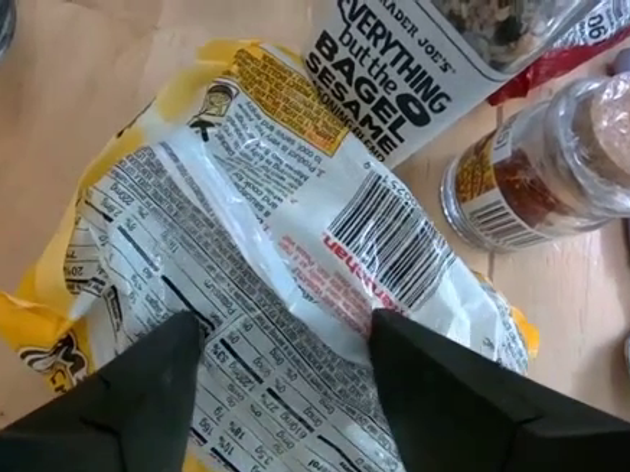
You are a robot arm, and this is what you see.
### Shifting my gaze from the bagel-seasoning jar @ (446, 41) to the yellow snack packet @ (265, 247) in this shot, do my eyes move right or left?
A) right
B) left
B)

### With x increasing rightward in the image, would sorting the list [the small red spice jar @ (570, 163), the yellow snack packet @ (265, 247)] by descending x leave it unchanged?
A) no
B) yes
B)

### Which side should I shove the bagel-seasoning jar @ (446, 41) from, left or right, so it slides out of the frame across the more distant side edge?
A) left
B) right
B)

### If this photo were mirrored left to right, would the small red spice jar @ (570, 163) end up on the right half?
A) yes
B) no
B)

